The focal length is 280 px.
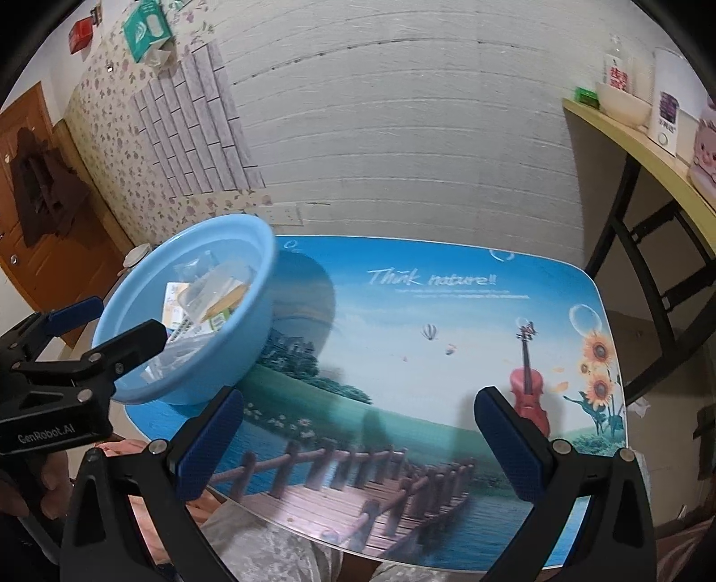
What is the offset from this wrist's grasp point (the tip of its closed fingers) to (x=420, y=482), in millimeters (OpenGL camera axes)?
(46, -97, -45)

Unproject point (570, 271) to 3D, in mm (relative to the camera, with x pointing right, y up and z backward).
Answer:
(284, 48, -286)

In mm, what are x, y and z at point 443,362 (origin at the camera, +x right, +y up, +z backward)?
(78, -50, -240)

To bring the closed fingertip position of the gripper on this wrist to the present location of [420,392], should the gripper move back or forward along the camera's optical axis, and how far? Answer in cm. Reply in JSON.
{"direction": "forward", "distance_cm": 9.6}

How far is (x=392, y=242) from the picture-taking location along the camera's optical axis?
0.368 m

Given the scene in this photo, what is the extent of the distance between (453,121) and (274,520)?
30.12 inches

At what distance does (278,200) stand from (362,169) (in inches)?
13.84

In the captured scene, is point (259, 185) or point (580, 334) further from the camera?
point (259, 185)

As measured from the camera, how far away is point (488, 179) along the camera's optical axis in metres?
0.598

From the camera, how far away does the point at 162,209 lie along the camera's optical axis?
1149mm

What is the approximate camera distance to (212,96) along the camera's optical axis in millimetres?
593

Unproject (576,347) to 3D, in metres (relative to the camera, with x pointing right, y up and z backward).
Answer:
(0.228, -0.042, -0.219)

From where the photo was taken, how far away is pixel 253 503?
174 millimetres

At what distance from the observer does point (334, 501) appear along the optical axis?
6.80 inches

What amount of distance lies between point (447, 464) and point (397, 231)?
29.87 inches

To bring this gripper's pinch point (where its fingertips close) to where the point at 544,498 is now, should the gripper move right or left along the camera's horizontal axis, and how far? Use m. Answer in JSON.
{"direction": "right", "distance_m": 0.044}

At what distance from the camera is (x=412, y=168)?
2.157 feet

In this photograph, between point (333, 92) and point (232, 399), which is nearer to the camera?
point (232, 399)

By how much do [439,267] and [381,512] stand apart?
271 millimetres

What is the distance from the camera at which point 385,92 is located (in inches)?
20.01

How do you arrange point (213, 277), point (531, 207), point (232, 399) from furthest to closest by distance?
point (531, 207), point (213, 277), point (232, 399)

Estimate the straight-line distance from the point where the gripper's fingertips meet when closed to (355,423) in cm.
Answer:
10.6

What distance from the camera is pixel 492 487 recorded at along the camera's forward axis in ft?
0.522

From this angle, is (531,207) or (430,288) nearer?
(430,288)

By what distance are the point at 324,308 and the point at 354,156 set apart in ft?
1.860

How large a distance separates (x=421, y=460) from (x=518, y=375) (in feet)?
0.388

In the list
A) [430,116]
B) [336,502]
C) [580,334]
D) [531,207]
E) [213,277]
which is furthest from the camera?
[531,207]
